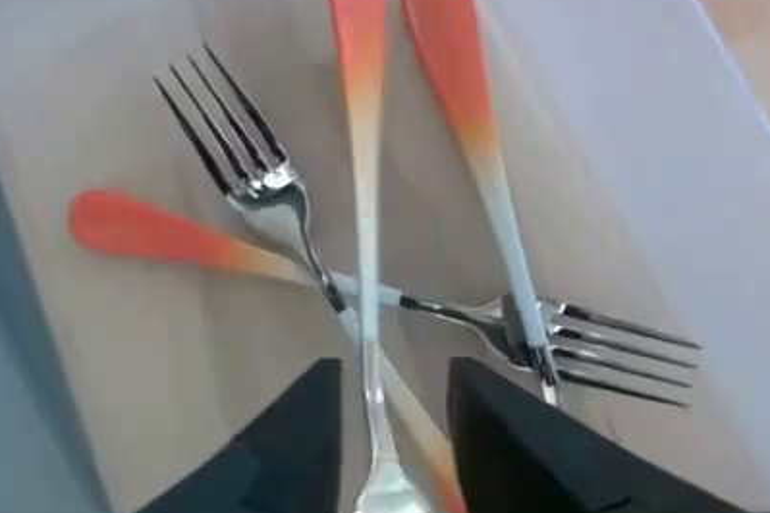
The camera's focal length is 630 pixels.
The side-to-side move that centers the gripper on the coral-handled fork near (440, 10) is 1.5 cm to the right.
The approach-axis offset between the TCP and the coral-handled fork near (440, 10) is 9.6 cm.
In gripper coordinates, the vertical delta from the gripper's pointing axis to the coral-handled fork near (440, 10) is 6.5 cm up.
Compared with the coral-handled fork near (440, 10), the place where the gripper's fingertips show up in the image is lower.
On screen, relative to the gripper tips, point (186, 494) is lower.
